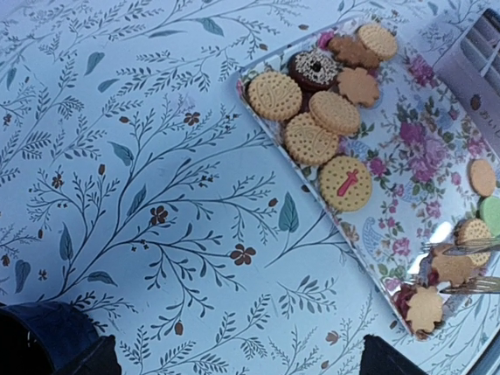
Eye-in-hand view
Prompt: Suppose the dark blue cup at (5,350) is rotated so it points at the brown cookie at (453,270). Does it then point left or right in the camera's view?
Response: Right

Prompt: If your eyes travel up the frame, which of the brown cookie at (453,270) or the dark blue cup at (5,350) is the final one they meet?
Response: The brown cookie

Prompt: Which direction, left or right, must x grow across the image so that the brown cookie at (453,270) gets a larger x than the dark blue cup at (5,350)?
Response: Right

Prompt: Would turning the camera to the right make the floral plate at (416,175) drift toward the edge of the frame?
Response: No

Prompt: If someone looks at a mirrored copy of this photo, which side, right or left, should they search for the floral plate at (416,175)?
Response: Left

